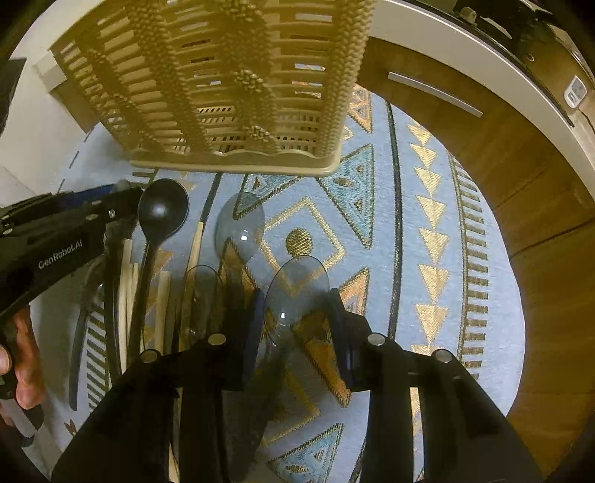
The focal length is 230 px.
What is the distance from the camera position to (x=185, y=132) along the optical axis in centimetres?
11.9

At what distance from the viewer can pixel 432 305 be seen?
130mm

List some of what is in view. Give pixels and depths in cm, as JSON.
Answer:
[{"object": "black plastic spoon", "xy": [162, 212], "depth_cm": 13.0}]

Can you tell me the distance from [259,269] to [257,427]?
4.02 inches

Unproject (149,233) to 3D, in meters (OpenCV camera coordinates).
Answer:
(-0.100, -0.006, 0.132)

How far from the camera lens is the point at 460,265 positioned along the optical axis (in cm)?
13.8

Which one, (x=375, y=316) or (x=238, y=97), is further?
(x=375, y=316)

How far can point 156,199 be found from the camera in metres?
0.13

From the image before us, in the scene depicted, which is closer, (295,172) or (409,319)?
(409,319)

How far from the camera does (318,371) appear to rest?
117mm

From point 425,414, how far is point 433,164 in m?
0.18

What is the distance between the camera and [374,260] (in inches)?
5.46

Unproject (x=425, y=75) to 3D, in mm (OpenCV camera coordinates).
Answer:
(147, -192, 180)

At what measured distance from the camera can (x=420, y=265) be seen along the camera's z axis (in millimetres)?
138

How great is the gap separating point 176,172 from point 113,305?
114mm

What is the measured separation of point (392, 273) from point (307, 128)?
10.2 centimetres

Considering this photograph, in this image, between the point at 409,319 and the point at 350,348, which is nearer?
the point at 350,348

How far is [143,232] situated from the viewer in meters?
0.13
